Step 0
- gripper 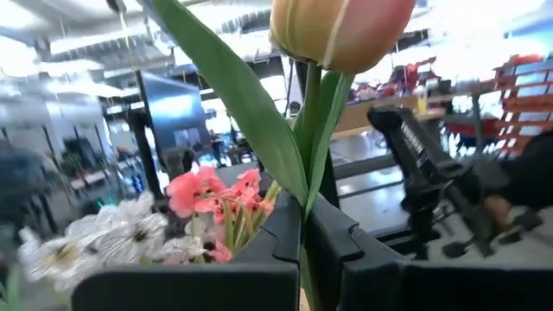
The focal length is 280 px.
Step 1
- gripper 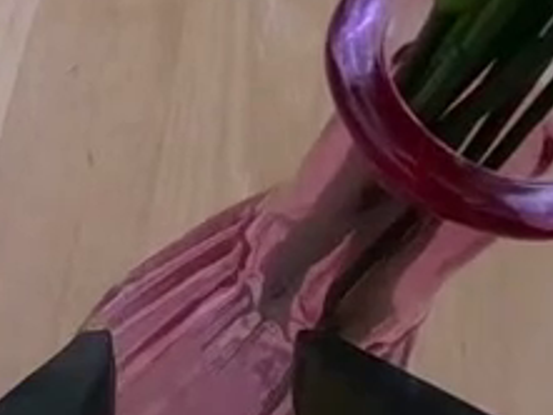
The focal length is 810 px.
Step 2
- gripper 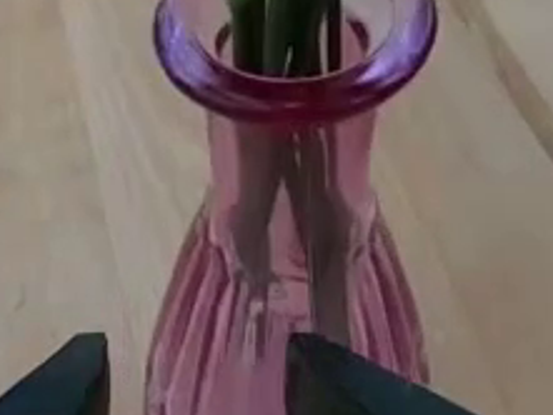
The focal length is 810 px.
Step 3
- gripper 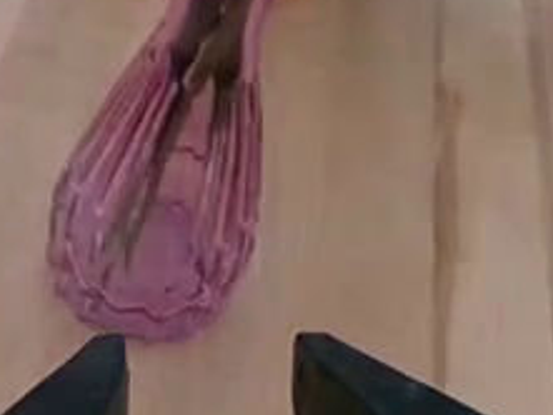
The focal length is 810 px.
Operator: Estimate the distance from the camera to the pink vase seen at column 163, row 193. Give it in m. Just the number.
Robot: 0.23
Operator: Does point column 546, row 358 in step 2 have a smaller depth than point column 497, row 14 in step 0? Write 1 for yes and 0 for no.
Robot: 1
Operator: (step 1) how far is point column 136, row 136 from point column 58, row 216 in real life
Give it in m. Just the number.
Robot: 0.04
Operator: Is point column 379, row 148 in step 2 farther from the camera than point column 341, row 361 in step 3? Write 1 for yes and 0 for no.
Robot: 1
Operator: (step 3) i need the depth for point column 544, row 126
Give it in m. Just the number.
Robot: 0.41
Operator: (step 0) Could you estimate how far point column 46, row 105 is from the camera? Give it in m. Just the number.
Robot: 3.59
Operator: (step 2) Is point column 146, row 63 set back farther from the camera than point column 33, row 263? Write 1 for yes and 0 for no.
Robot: 1
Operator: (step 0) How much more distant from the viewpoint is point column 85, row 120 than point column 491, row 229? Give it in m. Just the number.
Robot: 3.35
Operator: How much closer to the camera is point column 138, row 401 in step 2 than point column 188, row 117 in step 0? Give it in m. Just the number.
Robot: 1.12
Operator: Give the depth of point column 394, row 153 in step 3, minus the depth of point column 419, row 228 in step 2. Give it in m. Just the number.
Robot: 0.10
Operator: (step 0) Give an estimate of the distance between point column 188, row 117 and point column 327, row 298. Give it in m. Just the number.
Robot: 1.36
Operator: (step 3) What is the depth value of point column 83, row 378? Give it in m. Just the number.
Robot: 0.09
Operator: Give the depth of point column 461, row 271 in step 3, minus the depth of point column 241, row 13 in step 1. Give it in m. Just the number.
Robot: 0.05
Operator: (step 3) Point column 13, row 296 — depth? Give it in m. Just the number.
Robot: 0.27
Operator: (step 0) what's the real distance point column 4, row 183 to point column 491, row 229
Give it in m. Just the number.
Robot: 4.23
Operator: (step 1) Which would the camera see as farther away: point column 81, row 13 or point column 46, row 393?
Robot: point column 81, row 13
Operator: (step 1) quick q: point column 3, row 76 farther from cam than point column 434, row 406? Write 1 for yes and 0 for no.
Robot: 1
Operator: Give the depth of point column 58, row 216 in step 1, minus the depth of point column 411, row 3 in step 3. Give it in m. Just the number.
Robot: -0.21
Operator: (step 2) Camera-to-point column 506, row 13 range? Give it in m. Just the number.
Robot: 0.32
